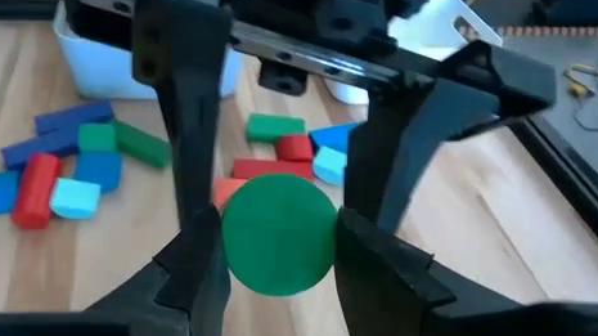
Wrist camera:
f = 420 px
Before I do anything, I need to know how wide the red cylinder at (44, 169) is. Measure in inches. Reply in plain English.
My estimate is 1.1 in.
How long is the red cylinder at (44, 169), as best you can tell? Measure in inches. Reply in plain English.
Around 2.6 in long.
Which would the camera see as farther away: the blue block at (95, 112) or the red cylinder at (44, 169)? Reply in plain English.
The blue block, by depth.
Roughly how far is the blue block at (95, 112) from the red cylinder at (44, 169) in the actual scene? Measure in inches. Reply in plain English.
I'd say 3.6 in.
